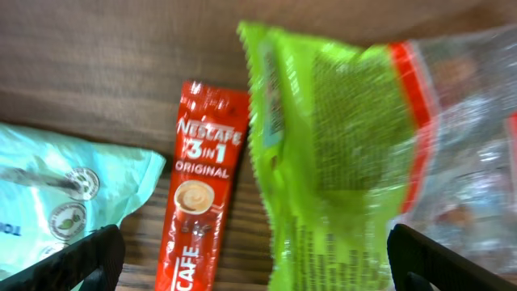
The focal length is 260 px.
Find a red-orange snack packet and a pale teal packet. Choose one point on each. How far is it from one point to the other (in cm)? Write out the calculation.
Red-orange snack packet: at (212, 112), depth: about 12.3 cm
Pale teal packet: at (77, 182), depth: about 10.7 cm
Difference across the image: about 6.1 cm
Depth difference = 12.3 - 10.7 = 1.6 cm
Straight-line distance = sqrt(difference across the image^2 + depth difference^2) = sqrt(6.1^2 + 1.6^2) = 6.3 cm
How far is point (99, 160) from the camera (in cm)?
11.2
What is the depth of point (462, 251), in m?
0.137
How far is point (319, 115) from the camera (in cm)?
10.8
